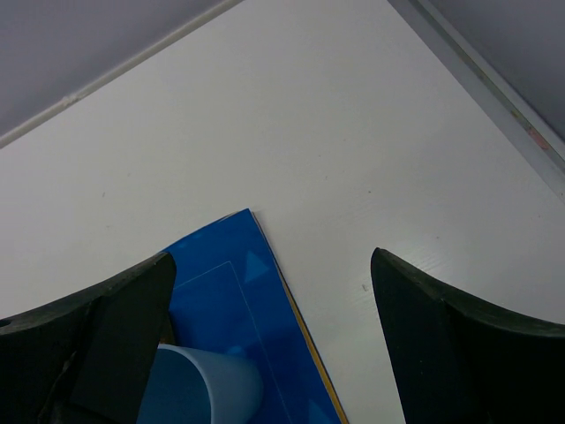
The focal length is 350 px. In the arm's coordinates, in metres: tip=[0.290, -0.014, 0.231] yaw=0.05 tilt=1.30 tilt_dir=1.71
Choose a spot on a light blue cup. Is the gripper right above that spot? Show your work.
Light blue cup: at (195, 386)
Spot straight below the gripper: (347, 318)
Gap right in the picture ≈ -0.129 m
Gap up in the picture ≈ -0.058 m
Picture right, in the arm's axes = (cos(yaw), sin(yaw)) = (cos(0.05), sin(0.05)) = (0.999, 0.050)
Picture up, in the arm's axes = (-sin(yaw), cos(yaw)) = (-0.050, 0.999)
Move = gap right × picture right + gap up × picture up = -0.129 × (0.999, 0.050) + (-0.058) × (-0.050, 0.999) = (-0.126, -0.064) m
Target = tip + move = (0.290, -0.014) + (-0.126, -0.064) = (0.164, -0.078) m
Length of the move = √((-0.126)² + (-0.064)²) = 0.141 m
Lined up (within 0.02 m)? 0.141 ≥ 0.02, so no
